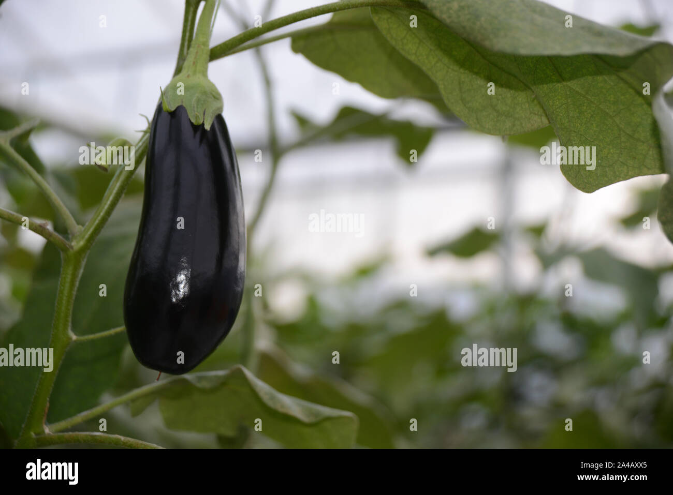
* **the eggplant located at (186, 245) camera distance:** 19.4 in
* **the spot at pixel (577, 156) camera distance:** 21.6 in
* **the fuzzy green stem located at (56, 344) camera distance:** 21.6 in
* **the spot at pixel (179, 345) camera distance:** 19.7 in
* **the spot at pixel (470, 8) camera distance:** 19.4 in
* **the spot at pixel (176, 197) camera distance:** 19.5 in
